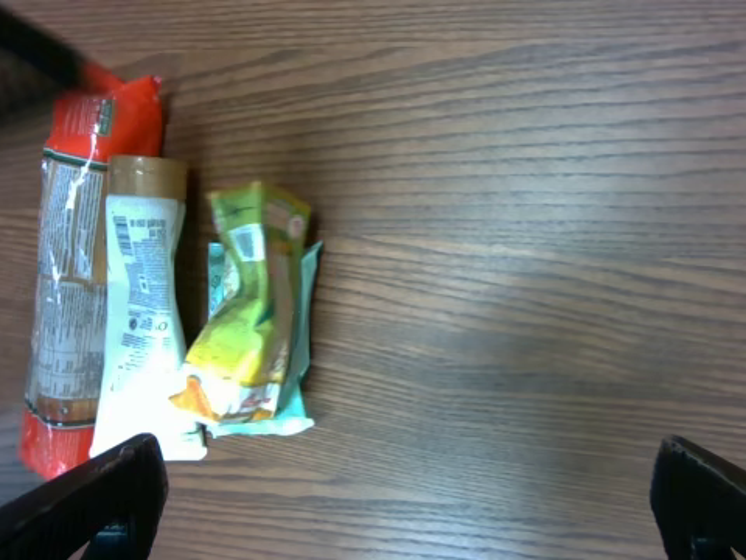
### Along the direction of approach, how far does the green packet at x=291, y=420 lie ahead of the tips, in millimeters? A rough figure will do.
193 mm

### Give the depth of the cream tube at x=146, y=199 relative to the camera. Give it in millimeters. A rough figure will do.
318 mm

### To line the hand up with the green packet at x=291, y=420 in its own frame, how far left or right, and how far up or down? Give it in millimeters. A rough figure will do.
77 mm left, 154 mm down

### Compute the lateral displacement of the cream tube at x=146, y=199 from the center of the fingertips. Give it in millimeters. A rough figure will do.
166 mm left

